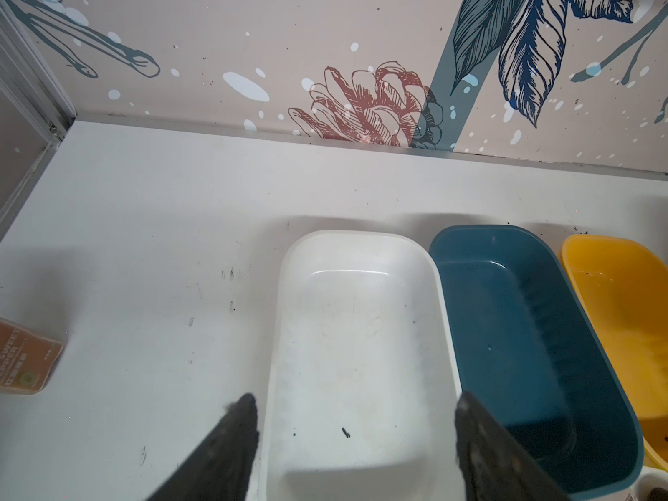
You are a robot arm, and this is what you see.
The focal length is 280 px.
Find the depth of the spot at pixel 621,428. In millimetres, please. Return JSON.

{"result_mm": 241}

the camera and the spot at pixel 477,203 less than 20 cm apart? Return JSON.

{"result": false}

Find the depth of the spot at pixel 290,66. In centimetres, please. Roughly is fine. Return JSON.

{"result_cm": 40}

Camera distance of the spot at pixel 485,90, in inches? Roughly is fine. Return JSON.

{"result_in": 17}

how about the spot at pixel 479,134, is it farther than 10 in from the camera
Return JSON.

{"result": true}

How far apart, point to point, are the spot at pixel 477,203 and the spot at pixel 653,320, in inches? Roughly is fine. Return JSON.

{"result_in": 11}

